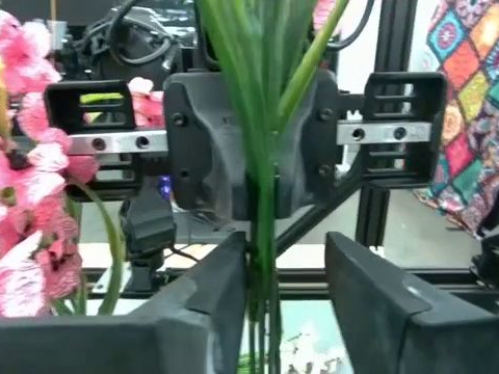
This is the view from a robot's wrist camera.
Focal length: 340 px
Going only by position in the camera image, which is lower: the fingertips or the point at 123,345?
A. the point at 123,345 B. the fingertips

A

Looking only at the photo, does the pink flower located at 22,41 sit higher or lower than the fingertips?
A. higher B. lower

A

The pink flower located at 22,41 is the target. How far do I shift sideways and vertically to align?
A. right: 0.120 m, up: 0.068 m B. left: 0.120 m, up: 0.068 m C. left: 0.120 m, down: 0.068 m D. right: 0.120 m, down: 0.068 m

B

